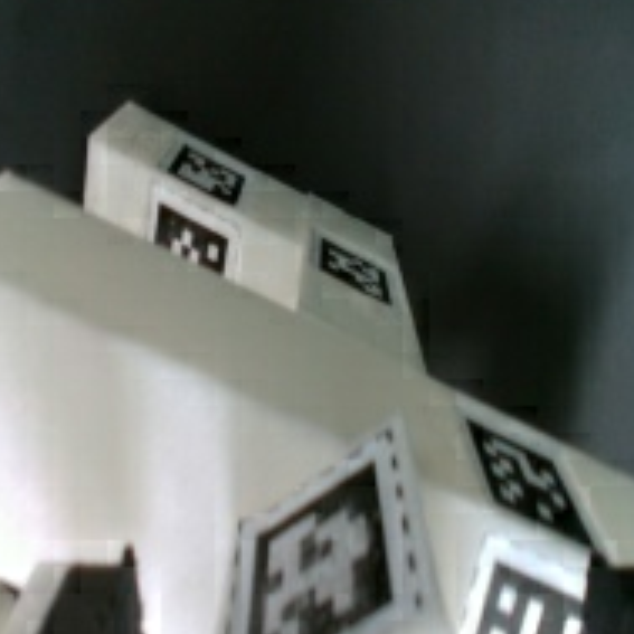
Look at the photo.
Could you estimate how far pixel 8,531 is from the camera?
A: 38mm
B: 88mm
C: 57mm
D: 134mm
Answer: B: 88mm
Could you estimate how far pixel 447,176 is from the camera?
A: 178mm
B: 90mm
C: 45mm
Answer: A: 178mm
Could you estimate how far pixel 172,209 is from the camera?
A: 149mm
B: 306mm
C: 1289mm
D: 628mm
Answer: A: 149mm
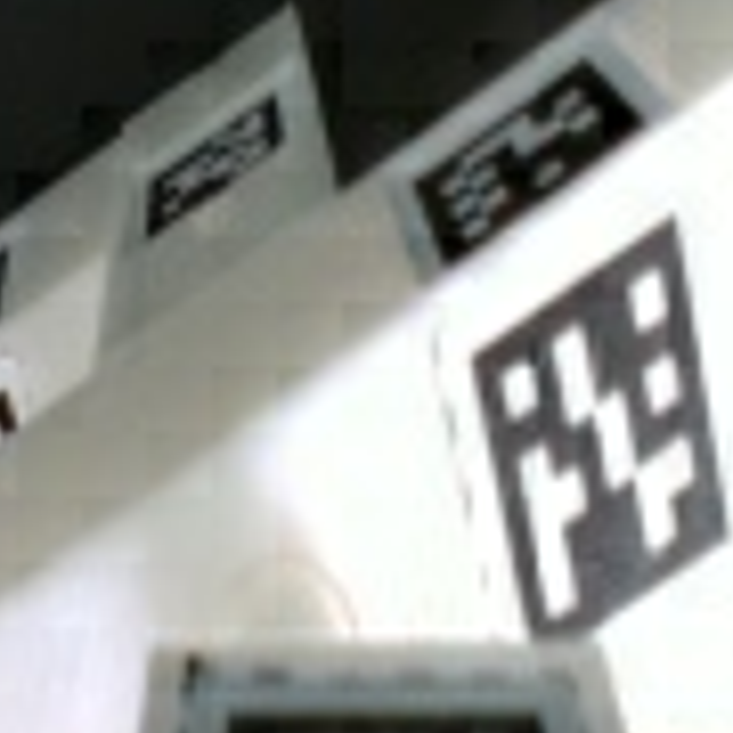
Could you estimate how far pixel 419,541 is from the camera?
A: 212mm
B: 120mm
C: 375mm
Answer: B: 120mm
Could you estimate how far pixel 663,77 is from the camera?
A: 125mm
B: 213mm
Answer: A: 125mm
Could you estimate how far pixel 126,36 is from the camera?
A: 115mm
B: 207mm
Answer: B: 207mm
